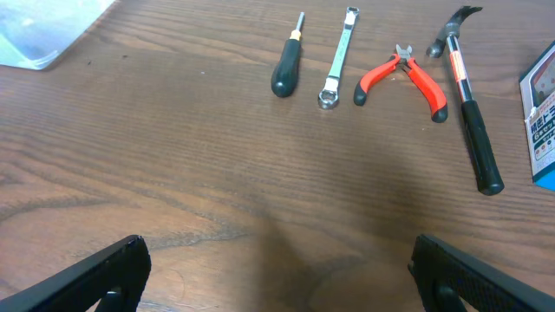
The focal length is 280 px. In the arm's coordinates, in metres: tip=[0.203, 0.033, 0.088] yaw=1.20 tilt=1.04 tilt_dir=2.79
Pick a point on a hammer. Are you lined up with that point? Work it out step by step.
Hammer: pixel (488, 177)
Going straight down, the gripper lands at: (278, 301)
Error right in the picture ≈ 0.158 m
Error up in the picture ≈ 0.083 m
Picture right, in the arm's axes = (cos(yaw), sin(yaw)) = (cos(1.20), sin(1.20)) = (0.362, 0.932)
Picture up, in the arm's axes = (-sin(yaw), cos(yaw)) = (-0.932, 0.362)
Move = error right × picture right + error up × picture up = 0.158 × (0.362, 0.932) + 0.083 × (-0.932, 0.362) = (-0.020, 0.177) m
Goal = tip + move = (0.203, 0.033) + (-0.020, 0.177) = (0.183, 0.210) m
Distance to move = √((-0.020)² + 0.177²) = 0.178 m
Lined up (within 0.02 m)? 0.178 ≥ 0.02, so no
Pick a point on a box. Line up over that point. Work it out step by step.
Box: pixel (538, 77)
Going straight down, the gripper lands at: (278, 301)
Error right in the picture ≈ 0.234 m
Error up in the picture ≈ 0.178 m
Picture right, in the arm's axes = (cos(yaw), sin(yaw)) = (cos(1.20), sin(1.20)) = (0.362, 0.932)
Picture up, in the arm's axes = (-sin(yaw), cos(yaw)) = (-0.932, 0.362)
Move = error right × picture right + error up × picture up = 0.234 × (0.362, 0.932) + 0.178 × (-0.932, 0.362) = (-0.081, 0.283) m
Goal = tip + move = (0.203, 0.033) + (-0.081, 0.283) = (0.122, 0.316) m
Distance to move = √((-0.081)² + 0.283²) = 0.294 m
Lined up before moving (within 0.02 m)? 0.294 ≥ 0.02, so no
